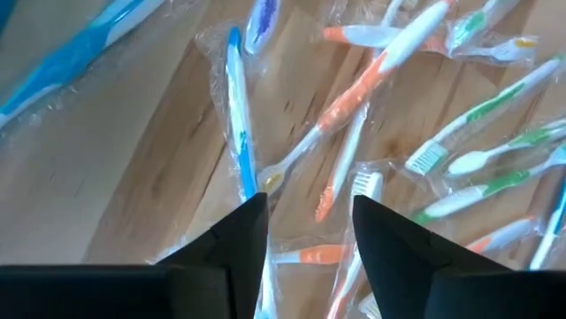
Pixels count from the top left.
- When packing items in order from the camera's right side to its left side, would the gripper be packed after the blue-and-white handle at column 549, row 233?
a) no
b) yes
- b) yes
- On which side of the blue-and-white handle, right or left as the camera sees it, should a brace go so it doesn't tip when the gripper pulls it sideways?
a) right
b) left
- b) left
